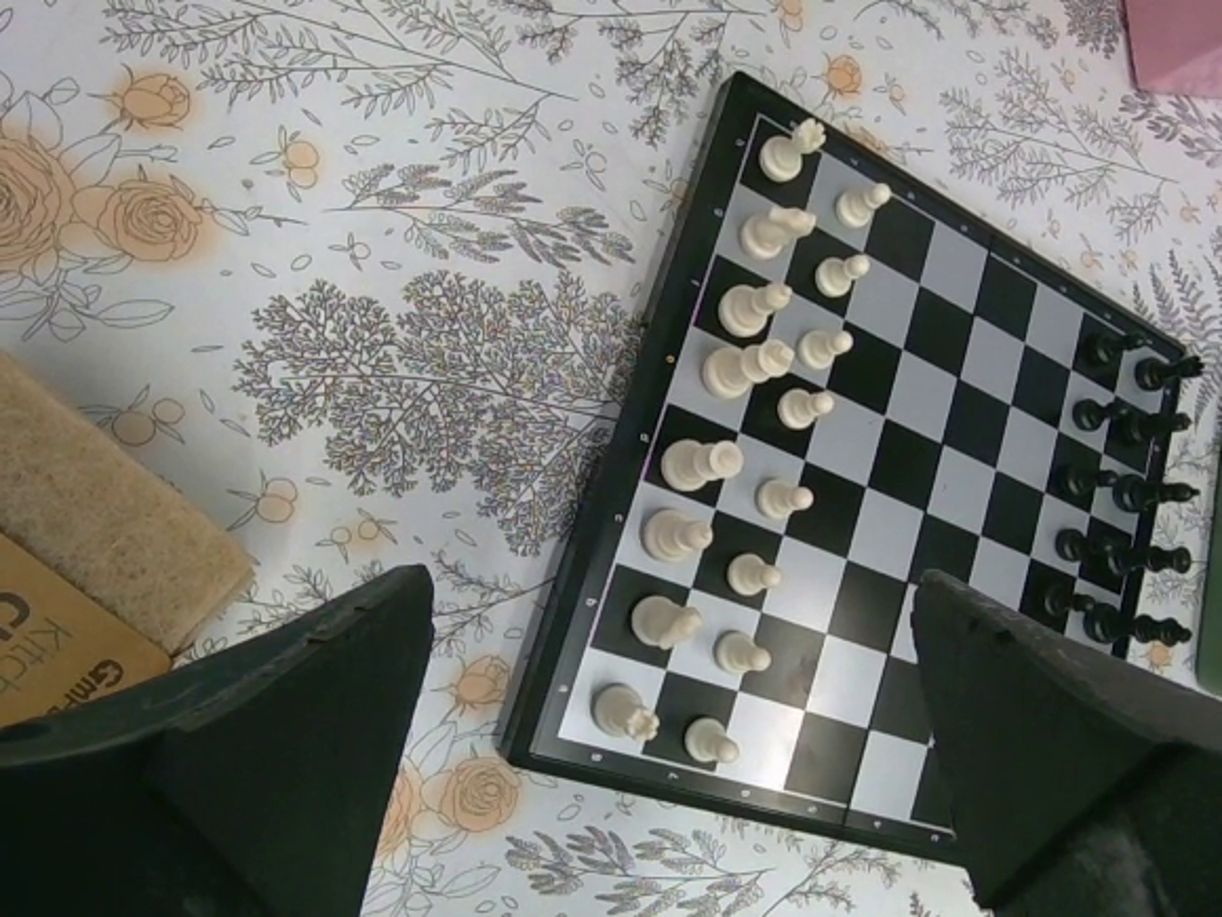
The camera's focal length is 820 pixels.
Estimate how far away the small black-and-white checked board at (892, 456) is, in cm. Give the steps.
Real size ≈ 27.6 cm
Endpoints: (768, 820), (973, 220)
Size in the image = √((973 − 768)² + (820 − 220)²) = 634 px
Depth = focal length × real size ÷ size in the image = 820 × 27.6 ÷ 634 = 35.7 cm
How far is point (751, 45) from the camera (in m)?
0.351
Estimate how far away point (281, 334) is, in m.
0.272
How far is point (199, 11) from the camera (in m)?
0.268
